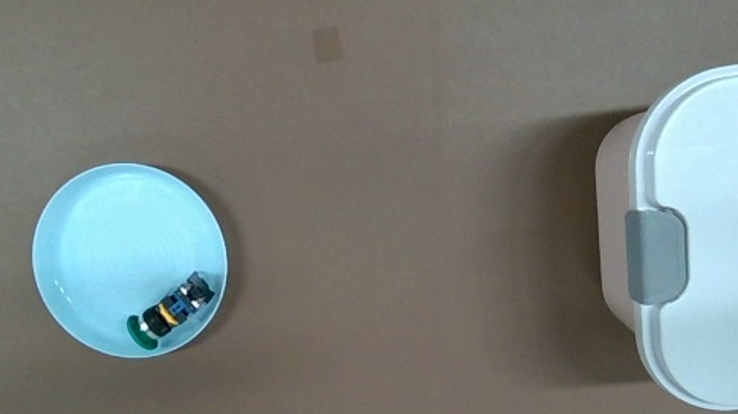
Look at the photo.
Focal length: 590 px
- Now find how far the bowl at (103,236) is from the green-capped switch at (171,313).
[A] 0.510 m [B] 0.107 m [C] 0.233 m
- B
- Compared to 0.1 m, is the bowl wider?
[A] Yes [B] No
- A
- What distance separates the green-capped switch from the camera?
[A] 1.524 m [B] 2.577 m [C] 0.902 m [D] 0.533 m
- D
